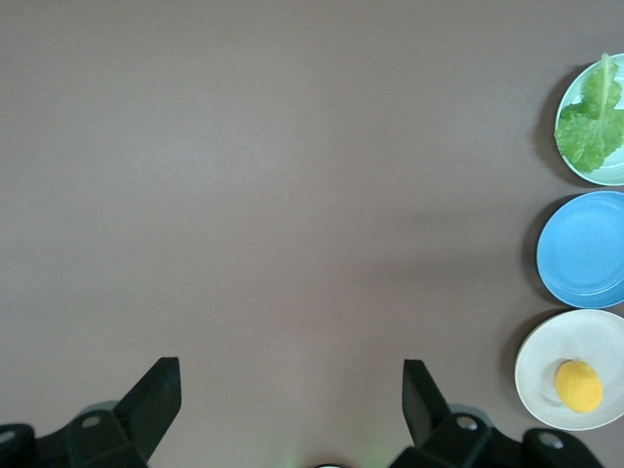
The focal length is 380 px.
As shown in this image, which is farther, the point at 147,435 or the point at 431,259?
the point at 431,259

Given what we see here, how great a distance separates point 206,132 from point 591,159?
62.5 centimetres

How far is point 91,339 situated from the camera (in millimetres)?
694

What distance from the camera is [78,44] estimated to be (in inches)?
23.89

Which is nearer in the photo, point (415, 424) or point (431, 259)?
point (415, 424)

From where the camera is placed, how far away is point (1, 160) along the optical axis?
0.64 meters

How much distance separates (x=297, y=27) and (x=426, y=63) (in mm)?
212

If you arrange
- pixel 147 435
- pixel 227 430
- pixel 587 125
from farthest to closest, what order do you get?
pixel 227 430, pixel 587 125, pixel 147 435

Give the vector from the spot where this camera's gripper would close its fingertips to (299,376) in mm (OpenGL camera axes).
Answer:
(-18, -194, -531)

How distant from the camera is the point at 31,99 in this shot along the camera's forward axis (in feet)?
2.05

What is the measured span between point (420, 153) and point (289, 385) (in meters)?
0.47

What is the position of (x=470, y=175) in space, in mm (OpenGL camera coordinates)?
(258, 105, -626)

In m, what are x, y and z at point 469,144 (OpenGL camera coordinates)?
(0.253, 0.153, -0.618)

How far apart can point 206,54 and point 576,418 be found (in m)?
0.91

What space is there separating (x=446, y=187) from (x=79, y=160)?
622mm

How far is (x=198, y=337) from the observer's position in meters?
0.69

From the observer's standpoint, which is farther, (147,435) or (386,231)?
(386,231)

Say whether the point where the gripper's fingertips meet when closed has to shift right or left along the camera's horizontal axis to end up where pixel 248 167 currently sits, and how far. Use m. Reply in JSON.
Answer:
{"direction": "left", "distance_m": 0.102}

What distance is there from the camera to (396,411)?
702 millimetres

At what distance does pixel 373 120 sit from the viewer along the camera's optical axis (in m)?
0.61

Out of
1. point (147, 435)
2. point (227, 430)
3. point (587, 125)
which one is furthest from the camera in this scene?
point (227, 430)

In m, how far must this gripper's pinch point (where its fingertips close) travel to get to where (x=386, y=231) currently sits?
0.50

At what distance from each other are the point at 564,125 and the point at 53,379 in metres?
1.00

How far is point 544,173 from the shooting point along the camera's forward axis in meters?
0.62

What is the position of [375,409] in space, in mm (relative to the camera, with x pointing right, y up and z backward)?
(113, -321, -703)

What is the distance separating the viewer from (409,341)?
67.8 cm

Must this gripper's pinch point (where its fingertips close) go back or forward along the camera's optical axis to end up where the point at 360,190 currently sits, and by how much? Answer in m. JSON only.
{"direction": "forward", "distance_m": 0.471}
